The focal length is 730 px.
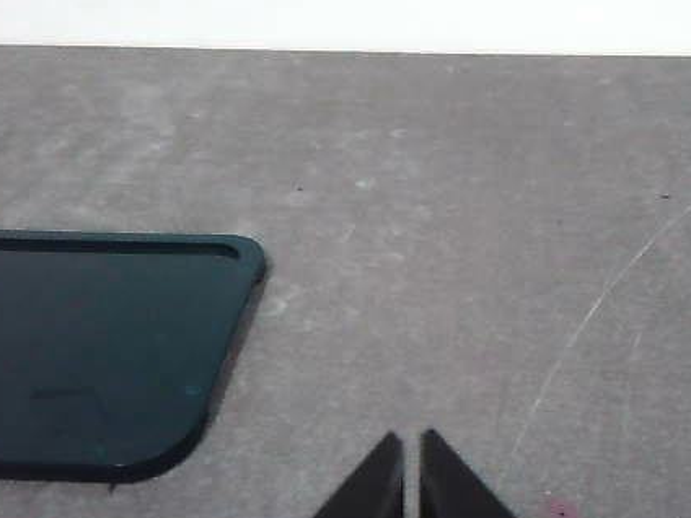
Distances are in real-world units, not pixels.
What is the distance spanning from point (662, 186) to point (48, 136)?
420mm

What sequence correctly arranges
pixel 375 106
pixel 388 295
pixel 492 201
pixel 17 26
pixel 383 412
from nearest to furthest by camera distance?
pixel 383 412
pixel 388 295
pixel 492 201
pixel 375 106
pixel 17 26

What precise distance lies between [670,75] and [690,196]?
23.7 cm

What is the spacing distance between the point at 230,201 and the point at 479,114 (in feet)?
0.708

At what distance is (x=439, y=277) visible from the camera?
373 millimetres

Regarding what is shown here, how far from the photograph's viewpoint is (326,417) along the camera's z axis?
0.291 m

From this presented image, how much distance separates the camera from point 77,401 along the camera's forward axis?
302 millimetres

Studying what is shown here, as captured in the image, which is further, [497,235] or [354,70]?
[354,70]

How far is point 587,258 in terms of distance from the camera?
38.3 centimetres

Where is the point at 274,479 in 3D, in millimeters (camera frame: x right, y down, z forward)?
(-25, 80, 266)

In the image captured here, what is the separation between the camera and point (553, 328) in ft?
1.093

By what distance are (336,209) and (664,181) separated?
0.687ft

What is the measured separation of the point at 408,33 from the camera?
26.63 inches

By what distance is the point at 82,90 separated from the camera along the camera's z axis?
24.53 inches

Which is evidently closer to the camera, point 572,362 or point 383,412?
point 383,412

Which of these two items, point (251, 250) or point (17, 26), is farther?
point (17, 26)

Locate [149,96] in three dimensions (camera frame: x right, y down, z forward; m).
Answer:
(-0.155, -0.129, 0.605)

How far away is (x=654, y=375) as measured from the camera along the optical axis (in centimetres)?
30.2

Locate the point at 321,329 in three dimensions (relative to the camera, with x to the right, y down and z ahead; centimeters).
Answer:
(-1.1, 3.3, 34.0)

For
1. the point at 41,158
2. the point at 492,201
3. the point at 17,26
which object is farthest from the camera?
the point at 17,26

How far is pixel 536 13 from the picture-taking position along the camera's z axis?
653 millimetres

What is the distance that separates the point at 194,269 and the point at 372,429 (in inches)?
5.67

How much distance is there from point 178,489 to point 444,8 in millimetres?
522
